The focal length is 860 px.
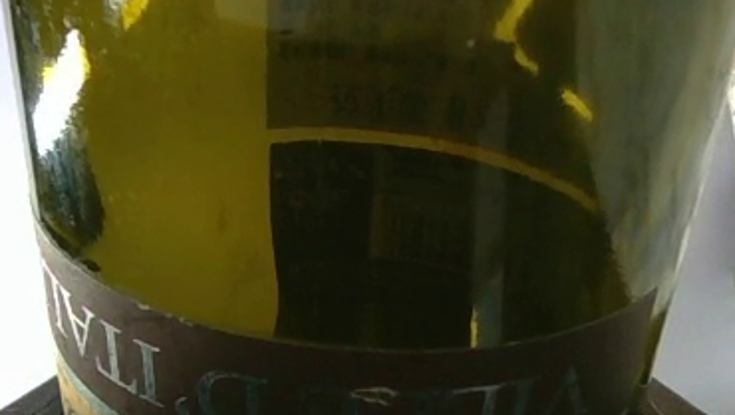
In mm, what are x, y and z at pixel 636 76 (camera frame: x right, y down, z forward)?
(23, -11, 75)

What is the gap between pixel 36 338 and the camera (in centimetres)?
82.9

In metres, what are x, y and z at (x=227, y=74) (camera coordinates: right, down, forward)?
(-0.011, -0.011, 0.070)

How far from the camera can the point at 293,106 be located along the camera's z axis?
0.230 feet

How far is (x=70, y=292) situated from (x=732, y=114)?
75.1 centimetres

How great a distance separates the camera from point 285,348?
0.077 m

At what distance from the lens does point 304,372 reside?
3.03 inches

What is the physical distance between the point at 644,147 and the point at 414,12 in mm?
27

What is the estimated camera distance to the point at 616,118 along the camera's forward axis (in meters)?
0.075

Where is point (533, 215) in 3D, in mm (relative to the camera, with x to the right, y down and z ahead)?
(15, 1, 76)

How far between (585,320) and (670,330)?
0.827 metres

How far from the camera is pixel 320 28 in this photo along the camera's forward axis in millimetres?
68

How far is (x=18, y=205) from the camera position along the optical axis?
0.796 m

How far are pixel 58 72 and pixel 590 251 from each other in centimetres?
5.0

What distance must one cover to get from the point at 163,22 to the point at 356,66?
0.016 metres

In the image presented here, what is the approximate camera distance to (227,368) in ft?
0.256

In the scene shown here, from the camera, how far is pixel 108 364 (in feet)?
0.276

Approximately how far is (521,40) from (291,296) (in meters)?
0.029
